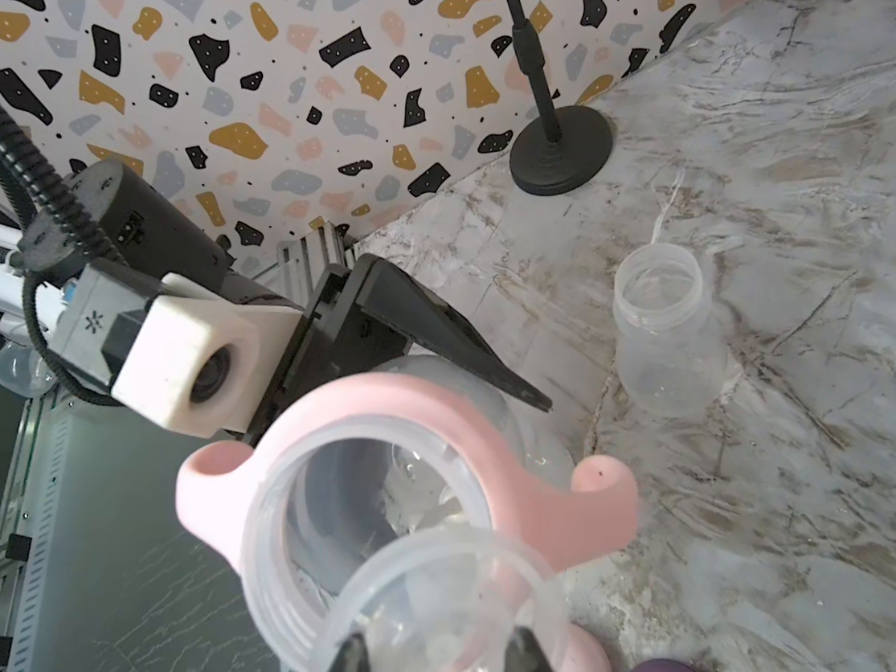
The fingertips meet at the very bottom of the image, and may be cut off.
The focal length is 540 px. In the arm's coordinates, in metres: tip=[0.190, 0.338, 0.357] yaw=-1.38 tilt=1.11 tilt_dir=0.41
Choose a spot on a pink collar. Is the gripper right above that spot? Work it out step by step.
Pink collar: pixel (431, 410)
Going straight down, the gripper lands at: (446, 662)
Offset right in the image ≈ -0.001 m
Offset up in the image ≈ 0.044 m
Image right, in the arm's axes = (cos(yaw), sin(yaw)) = (cos(-1.38), sin(-1.38)) = (0.190, -0.982)
Image up, in the arm's axes = (-sin(yaw), cos(yaw)) = (0.982, 0.190)
Move = offset right × image right + offset up × image up = -0.001 × (0.190, -0.982) + 0.044 × (0.982, 0.190) = (0.043, 0.009) m
New position = tip + move = (0.190, 0.338) + (0.043, 0.009) = (0.233, 0.347) m
Length of the move = √(0.043² + 0.009²) = 0.044 m
Lined up (within 0.02 m)? 0.044 ≥ 0.02, so no
